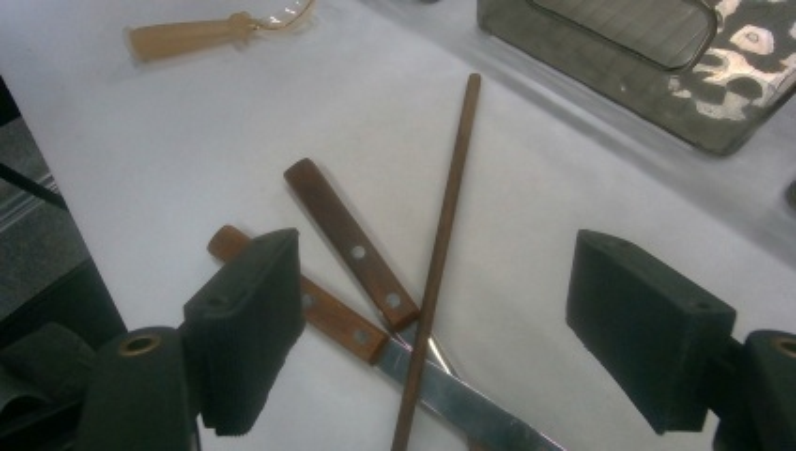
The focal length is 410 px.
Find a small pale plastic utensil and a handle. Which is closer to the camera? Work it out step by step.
Small pale plastic utensil: pixel (169, 40), depth: about 26.3 cm
Handle: pixel (305, 179), depth: about 19.9 cm
Depths: 19.9 < 26.3
Closer to the camera: handle
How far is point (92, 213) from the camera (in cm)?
22.1
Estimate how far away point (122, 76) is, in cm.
26.9
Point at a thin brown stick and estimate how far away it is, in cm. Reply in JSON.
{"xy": [474, 81], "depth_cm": 22.1}
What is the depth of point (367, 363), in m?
0.17
